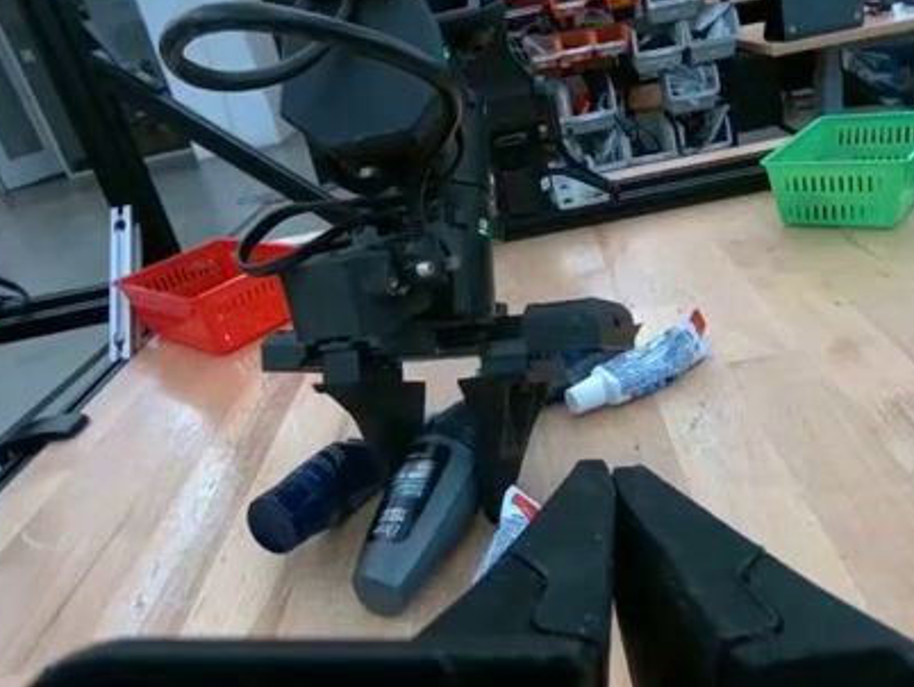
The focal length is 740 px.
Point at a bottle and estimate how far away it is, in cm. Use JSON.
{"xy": [430, 503], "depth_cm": 32.0}
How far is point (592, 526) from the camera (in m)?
0.081
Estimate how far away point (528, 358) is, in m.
0.313
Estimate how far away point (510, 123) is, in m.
0.657
